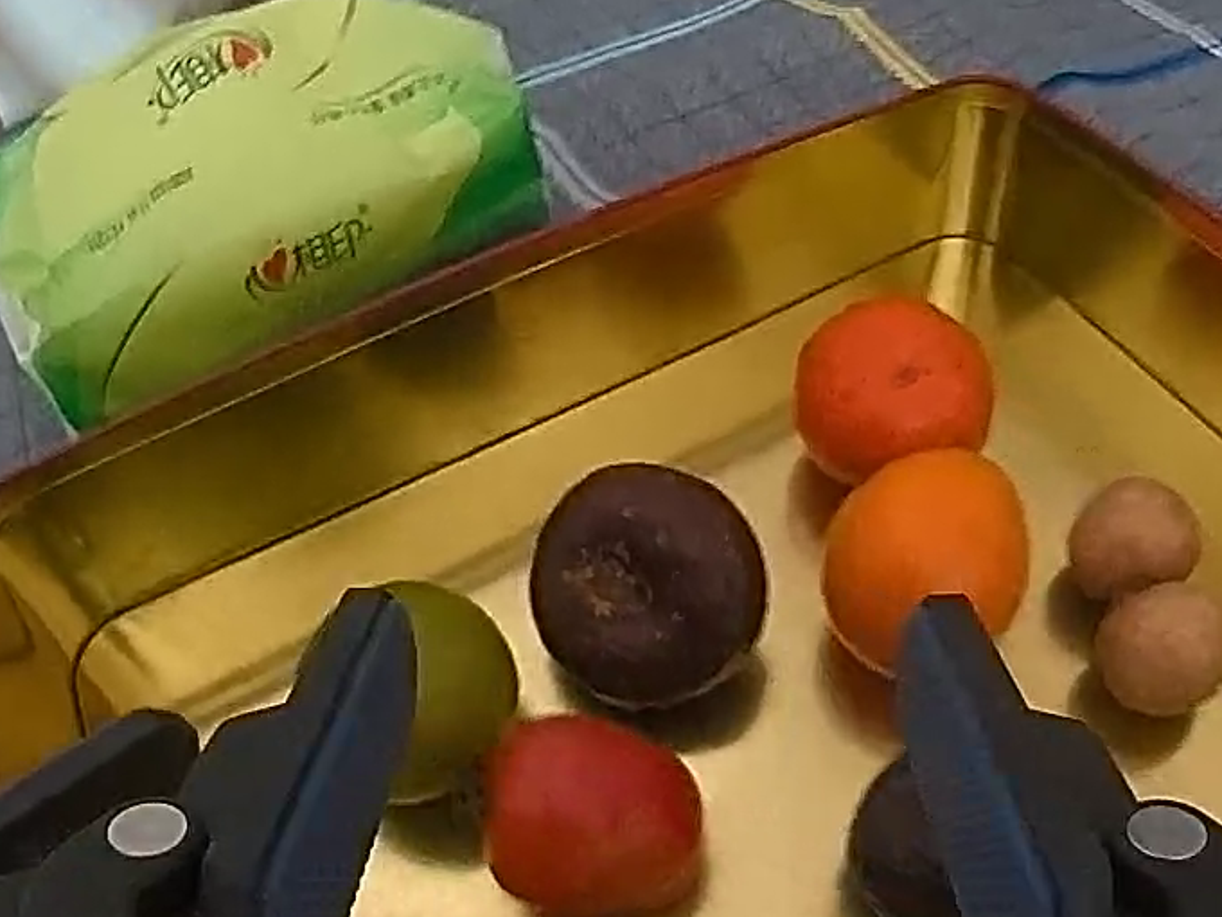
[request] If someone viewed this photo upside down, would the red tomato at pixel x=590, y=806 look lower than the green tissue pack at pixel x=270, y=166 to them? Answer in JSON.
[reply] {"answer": "no"}
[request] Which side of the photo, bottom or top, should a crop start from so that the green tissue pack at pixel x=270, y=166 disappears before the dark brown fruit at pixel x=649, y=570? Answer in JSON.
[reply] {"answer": "top"}
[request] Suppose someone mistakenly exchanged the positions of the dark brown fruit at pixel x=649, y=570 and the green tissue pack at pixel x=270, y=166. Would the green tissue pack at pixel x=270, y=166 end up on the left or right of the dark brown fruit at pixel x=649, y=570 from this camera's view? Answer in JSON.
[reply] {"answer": "right"}
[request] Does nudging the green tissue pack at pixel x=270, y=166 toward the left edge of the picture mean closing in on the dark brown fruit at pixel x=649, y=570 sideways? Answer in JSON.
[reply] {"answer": "no"}
